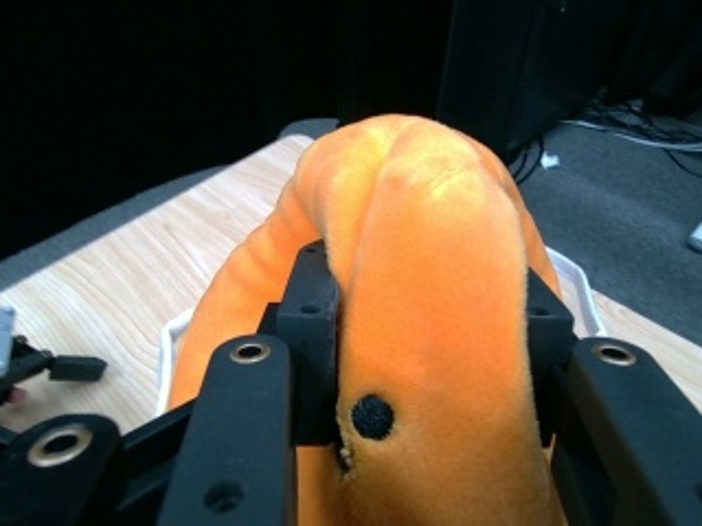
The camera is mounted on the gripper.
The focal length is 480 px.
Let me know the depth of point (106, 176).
about 103.0 centimetres
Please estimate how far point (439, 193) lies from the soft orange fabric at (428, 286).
about 1.5 centimetres
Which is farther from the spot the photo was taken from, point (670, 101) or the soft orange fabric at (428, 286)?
point (670, 101)
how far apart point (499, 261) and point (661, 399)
about 2.8 centimetres
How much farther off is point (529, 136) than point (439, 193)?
about 151.1 centimetres
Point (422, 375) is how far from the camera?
about 7.3 centimetres
